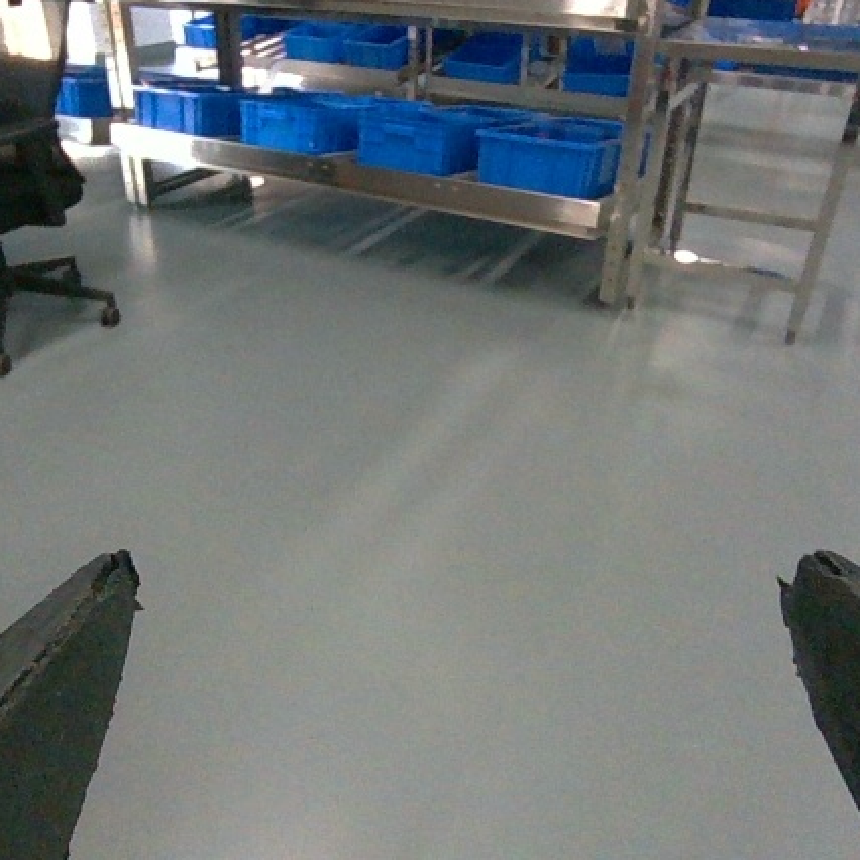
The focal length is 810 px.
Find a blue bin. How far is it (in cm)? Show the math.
Pixel: (564, 158)
Opposite edges: (479, 158), (618, 158)
Apparent size = 618 - 479 = 139 px
Actual size ~ 40.0 cm
Depth = focal length * actual size / apparent size = 810 * 40.0 / 139 = 233.1 cm
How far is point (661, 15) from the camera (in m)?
2.055
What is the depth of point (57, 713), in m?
0.080
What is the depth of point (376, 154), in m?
2.557
